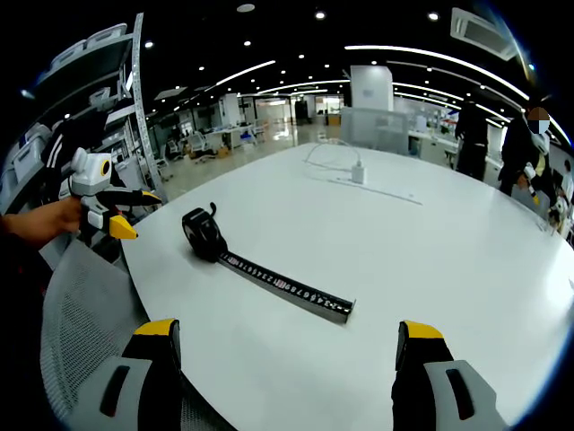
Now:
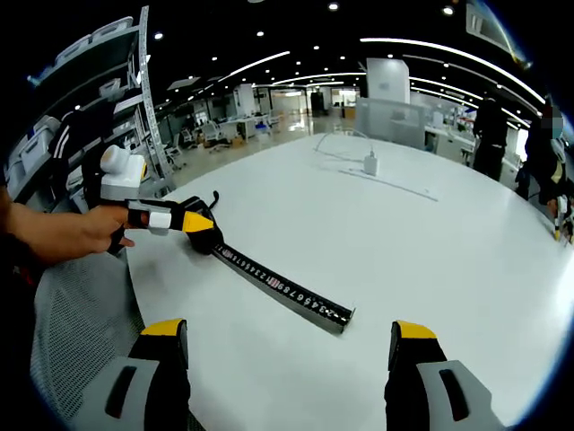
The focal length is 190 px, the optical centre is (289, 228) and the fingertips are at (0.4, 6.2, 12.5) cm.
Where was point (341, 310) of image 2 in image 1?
[344, 303]
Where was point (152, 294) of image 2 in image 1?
[159, 300]
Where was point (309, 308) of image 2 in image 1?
[315, 303]
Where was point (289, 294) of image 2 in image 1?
[296, 293]
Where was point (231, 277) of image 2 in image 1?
[237, 281]
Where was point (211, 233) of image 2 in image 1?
[216, 243]
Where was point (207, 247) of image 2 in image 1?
[213, 255]
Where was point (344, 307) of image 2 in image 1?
[346, 300]
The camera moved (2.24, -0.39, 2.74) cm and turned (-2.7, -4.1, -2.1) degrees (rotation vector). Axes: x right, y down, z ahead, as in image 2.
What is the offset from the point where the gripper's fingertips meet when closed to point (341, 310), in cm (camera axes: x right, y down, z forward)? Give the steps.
Match in image 1: (344, 303)
Lens distortion: small
Without the rotation = (344, 303) rotated by (2.7, 4.1, 2.1) degrees = (355, 297)
Disparity in x = 355 - 341 = 14 px
Pixels from centre = 355 - 289 = 66 px
Depth = (focal length × move right - pixels from centre × move ahead) / disparity = (190 × 2.24 - 66 × 2.74) / 14 = (425.6 - 180.84) / 14 = 244.76 / 14 = 17.5 cm
Right of the camera ≈ 5.3 cm
Down from the camera ≈ 8.4 cm
From the fingertips = (right, down, depth) - fingertips = (5.3, 8.4, 17.5) - (0.4, 6.2, 12.5) = (4.9, 2.2, 5.0) cm
Between the fingers? no
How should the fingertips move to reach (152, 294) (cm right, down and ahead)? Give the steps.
Match in image 1: (159, 300)
Lens distortion: too large to triangulate
Depth ≈ 22.8 cm
Right of the camera ≈ -21.4 cm
Down from the camera ≈ 10.4 cm
From the fingertips = (right, down, depth) - fingertips = (-21.4, 10.4, 22.8) - (0.4, 6.2, 12.5) = (-21.8, 4.2, 10.3) cm
Between the fingers? no
